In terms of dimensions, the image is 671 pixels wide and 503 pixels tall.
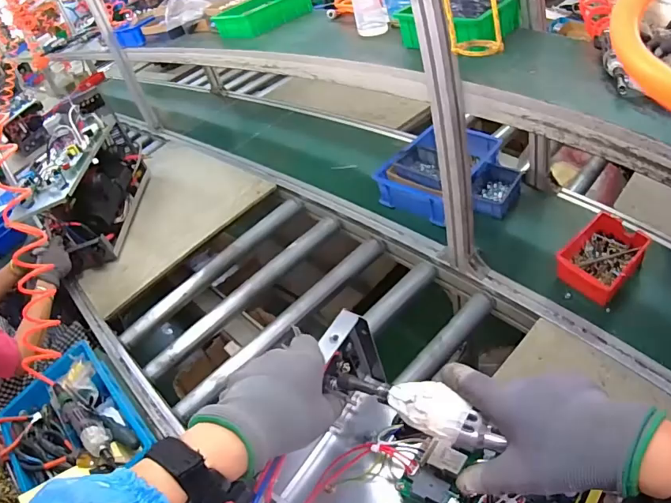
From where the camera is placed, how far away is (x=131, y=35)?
1.613 m

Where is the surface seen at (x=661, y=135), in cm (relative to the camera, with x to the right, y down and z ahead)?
(44.5, -17.0, 54.0)

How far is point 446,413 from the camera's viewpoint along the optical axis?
13.83 inches

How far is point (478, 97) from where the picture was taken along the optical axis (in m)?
0.733

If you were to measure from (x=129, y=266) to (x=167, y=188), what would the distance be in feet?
1.252

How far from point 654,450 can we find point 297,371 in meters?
0.260

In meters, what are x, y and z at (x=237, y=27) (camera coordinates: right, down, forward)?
(-0.257, -0.633, 1.238)

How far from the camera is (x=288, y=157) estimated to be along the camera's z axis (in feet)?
5.008

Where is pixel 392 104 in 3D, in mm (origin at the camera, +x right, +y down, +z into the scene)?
(203, -512, 1626)

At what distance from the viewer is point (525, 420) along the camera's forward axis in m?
0.293

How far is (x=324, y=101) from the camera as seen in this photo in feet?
5.840

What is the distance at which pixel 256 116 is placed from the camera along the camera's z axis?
1895 millimetres

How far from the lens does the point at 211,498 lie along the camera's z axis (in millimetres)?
268

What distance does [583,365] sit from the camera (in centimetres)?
78.0

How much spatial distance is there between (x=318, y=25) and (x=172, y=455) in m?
1.119

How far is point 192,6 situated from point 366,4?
2.416 feet
